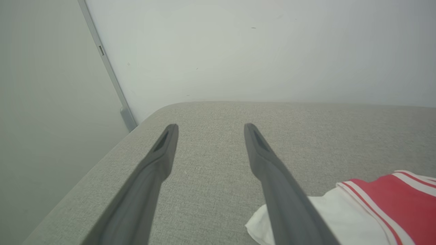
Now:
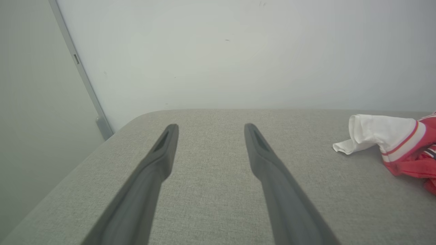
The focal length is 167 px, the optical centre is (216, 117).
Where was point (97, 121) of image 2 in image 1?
[121, 112]
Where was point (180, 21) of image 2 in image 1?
[203, 9]
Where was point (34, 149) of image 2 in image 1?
[64, 138]
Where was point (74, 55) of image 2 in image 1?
[99, 46]
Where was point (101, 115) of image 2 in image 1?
[125, 106]
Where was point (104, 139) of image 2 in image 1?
[127, 130]
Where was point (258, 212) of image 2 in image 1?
hidden
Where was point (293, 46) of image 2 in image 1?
[327, 33]
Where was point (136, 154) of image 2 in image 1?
hidden
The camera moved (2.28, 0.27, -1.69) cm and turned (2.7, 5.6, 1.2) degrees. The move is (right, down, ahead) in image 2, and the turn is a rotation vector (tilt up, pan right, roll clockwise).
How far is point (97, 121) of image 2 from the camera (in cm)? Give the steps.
Same point in image 1: (121, 112)
Lens distortion: small
Without the rotation = (121, 112) rotated by (-2.7, -5.6, -1.2) degrees = (98, 122)
Disparity in x = 98 - 97 = 1 px, too small to triangulate
Estimated depth ~ 76.4 cm
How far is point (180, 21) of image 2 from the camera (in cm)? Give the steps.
Same point in image 1: (203, 9)
Lens distortion: small
Without the rotation = (203, 9) rotated by (-2.7, -5.6, -1.2) degrees = (185, 19)
Disparity in x = 185 - 180 = 5 px, too small to triangulate
Estimated depth ~ 54.1 cm
